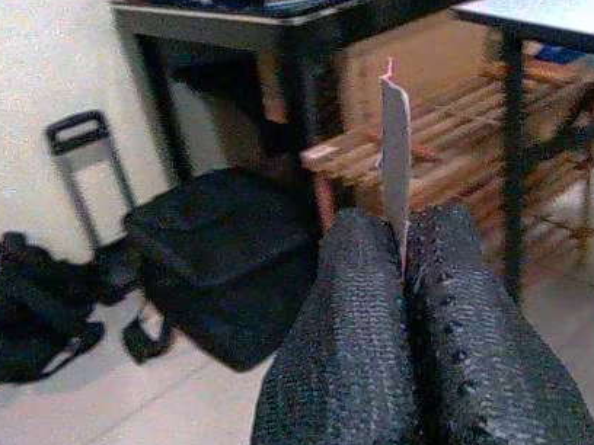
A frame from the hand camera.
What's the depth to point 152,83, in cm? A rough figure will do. About 135 cm from the camera.
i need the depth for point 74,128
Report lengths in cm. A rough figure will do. Close to 134 cm.
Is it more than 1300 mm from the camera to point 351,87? No.
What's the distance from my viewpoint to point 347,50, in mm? 958 mm from the camera.
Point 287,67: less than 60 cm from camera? No.
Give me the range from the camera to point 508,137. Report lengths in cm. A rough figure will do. Somewhere near 76 cm.
